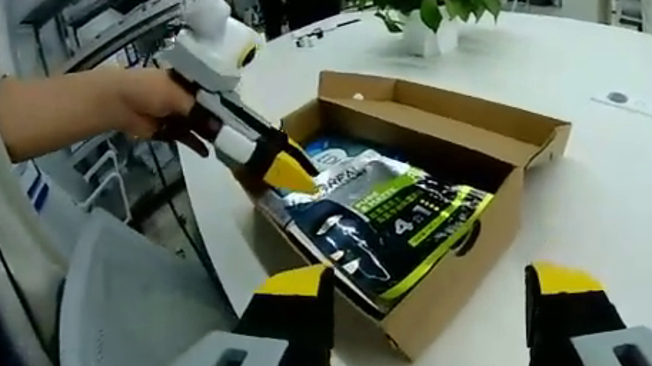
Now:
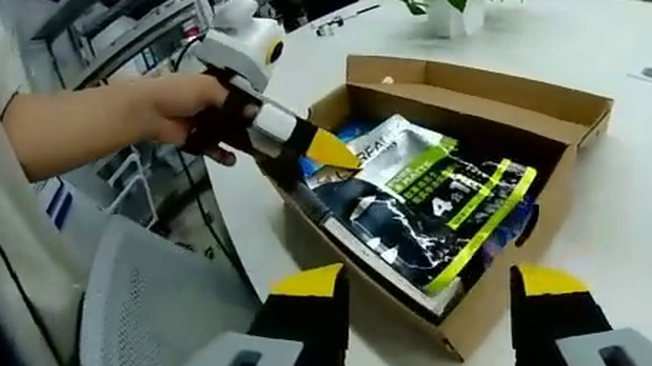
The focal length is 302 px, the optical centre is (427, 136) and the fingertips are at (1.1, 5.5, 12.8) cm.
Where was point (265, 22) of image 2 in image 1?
[239, 28]
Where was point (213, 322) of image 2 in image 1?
[188, 322]
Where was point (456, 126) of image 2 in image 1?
[417, 146]
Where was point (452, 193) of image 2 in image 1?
[414, 215]
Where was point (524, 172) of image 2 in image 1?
[482, 198]
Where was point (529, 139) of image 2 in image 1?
[482, 160]
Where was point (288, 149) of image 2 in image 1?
[256, 156]
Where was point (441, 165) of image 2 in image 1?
[406, 191]
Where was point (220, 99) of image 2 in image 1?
[186, 107]
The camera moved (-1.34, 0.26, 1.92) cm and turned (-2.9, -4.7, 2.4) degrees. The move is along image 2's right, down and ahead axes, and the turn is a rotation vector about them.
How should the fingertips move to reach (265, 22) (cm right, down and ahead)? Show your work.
Same point in image 1: (239, 28)
Lens distortion: too large to triangulate
Depth by eye ≈ 23.9 cm
Right of the camera ≈ -15.2 cm
Down from the camera ≈ -10.7 cm
From the fingertips = (right, down, depth) - fingertips = (-15.2, -10.7, 23.9) - (1.1, 5.5, 12.8) = (-16.3, -16.2, 11.1) cm
Between the fingers? no
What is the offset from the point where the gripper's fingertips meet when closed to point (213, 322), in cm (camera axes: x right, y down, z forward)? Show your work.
Same point in image 1: (188, 322)
Lens distortion: too large to triangulate
Depth by eye ≈ 18.3 cm
Right of the camera ≈ -19.5 cm
Down from the camera ≈ 17.0 cm
From the fingertips = (right, down, depth) - fingertips = (-19.5, 17.0, 18.3) - (1.1, 5.5, 12.8) = (-20.6, 11.5, 5.5) cm
Between the fingers? no
